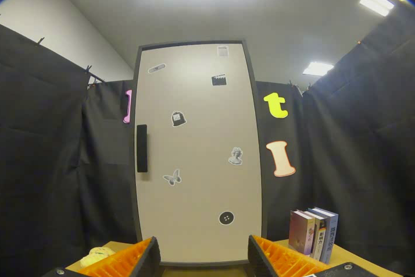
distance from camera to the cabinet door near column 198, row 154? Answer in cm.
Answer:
Its depth is about 50.2 cm.
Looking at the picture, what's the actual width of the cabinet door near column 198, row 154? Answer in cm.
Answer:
roughly 33.3 cm
